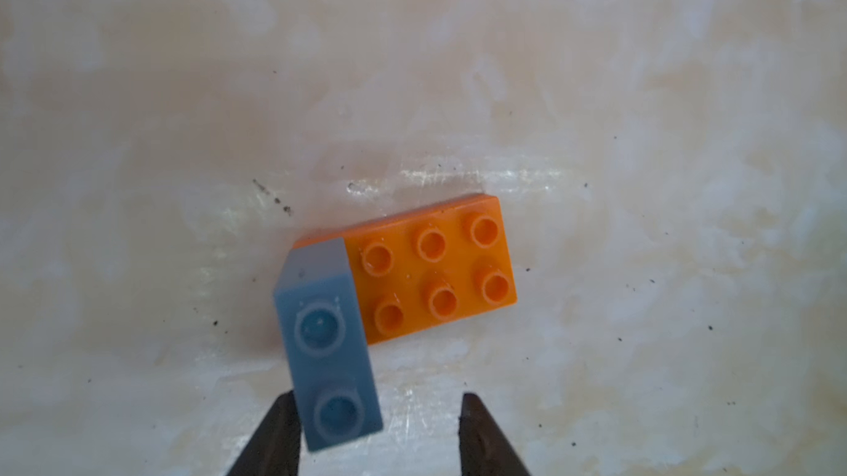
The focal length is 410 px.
Is it an upward or downward move in the gripper's image to point at the light blue lego brick at 327,345?
[A] down
[B] up
Answer: [B]
What direction, left or right, puts the gripper in line with the flat orange lego plate at 436,270?
[A] left
[B] right
Answer: [B]
In the left-right direction, how far is the light blue lego brick at 327,345 from the fingers?
Answer: 0.010 m left.
Say the depth of the flat orange lego plate at 436,270.
[A] 0.187 m
[B] 0.283 m
[C] 0.123 m
[D] 0.428 m
Answer: [C]
